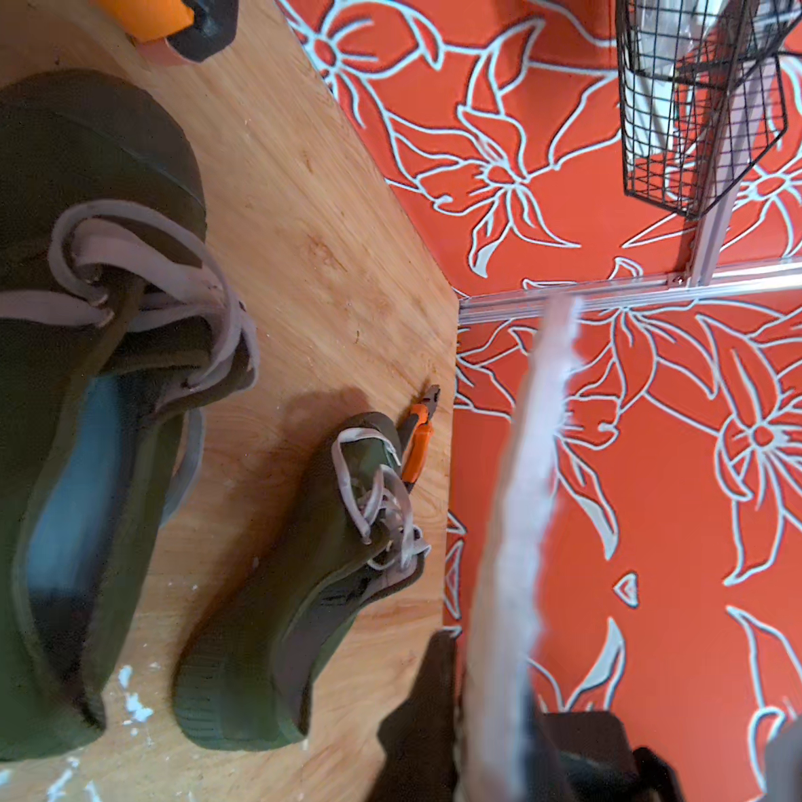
- The green shoe @ (70,329): how far above or below the gripper axis, as the wrist camera sees it? I need it in centimeters. Answer in a sentence.
- Jog 3.6 cm up.
- Euclidean distance, fingertips → the insole @ (70,541)? I need it in centimeters. Tell me briefly.
- Around 16.4 cm to the insole @ (70,541).
- In the direction the gripper is pointing, how far off is the green shoe @ (70,329)? I need it in centimeters. Tell me briefly.
- Close to 8.7 cm.
- How much do the fingers need to go left or right to get in line with the green shoe @ (70,329)? I need it in centimeters. Answer in a sentence.
- It's 13.7 cm to the left.
